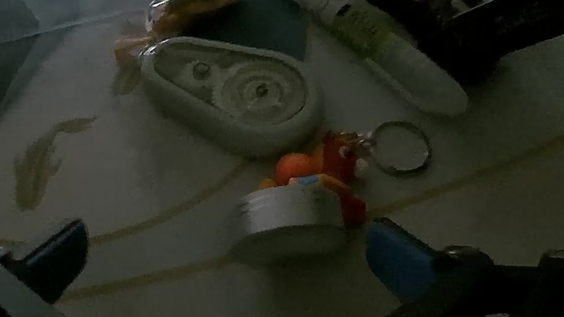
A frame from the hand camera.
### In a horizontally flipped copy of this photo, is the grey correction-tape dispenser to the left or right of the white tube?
right

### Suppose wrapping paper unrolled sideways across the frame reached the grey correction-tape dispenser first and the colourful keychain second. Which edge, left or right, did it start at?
left

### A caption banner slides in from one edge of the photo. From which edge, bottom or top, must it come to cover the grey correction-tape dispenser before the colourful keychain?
top

